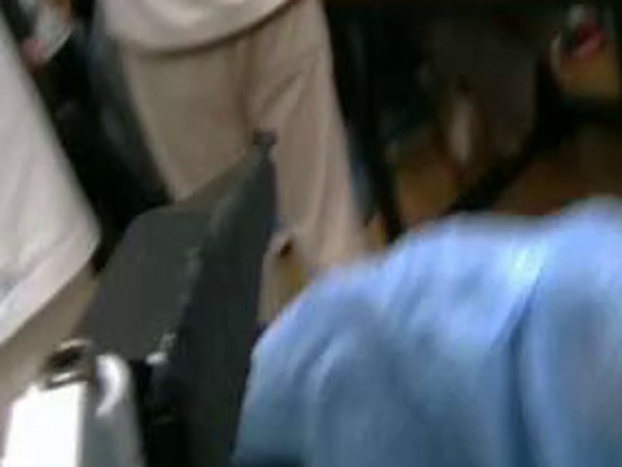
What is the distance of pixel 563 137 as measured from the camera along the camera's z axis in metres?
2.349

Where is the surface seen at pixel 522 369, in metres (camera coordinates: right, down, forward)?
(0.072, 0.035, 0.236)

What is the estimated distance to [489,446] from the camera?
248 millimetres

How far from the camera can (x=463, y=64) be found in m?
2.145

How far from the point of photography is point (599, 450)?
21.9 centimetres

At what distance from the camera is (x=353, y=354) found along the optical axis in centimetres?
28.0

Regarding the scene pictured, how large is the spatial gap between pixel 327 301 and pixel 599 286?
11.0cm

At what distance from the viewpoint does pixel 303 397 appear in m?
0.287

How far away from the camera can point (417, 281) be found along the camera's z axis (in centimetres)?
26.8

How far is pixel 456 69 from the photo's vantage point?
7.045 feet

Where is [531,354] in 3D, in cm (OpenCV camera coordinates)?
(7.4, 3.0, 23.3)

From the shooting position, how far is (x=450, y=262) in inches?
10.35

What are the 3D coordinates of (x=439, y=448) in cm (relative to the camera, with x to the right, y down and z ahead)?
(4.9, 6.0, 26.6)
